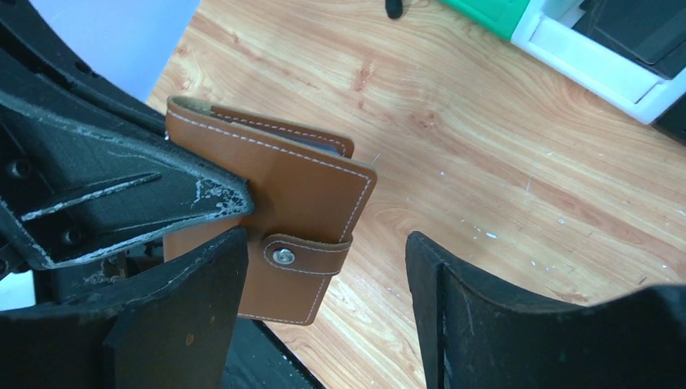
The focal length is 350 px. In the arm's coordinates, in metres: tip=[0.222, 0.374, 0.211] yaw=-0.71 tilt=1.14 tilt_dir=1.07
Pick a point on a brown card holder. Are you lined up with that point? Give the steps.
Brown card holder: pixel (311, 185)
Going straight down, the gripper lands at: (325, 234)
Gap right in the picture ~ 0.004 m
Gap up in the picture ~ 0.017 m
Picture right, in the arm's axes = (cos(yaw), sin(yaw)) = (cos(-0.71), sin(-0.71)) = (0.758, -0.652)
Picture up, in the arm's axes = (-sin(yaw), cos(yaw)) = (0.652, 0.758)
Move = gap right * picture right + gap up * picture up = 0.004 * (0.758, -0.652) + 0.017 * (0.652, 0.758) = (0.014, 0.010) m
Target = tip + move = (0.222, 0.374) + (0.014, 0.010) = (0.236, 0.384) m
Length of the move = sqrt(0.014**2 + 0.010**2) = 0.017 m
Lined up (within 0.02 m)? 0.017 < 0.02, so yes
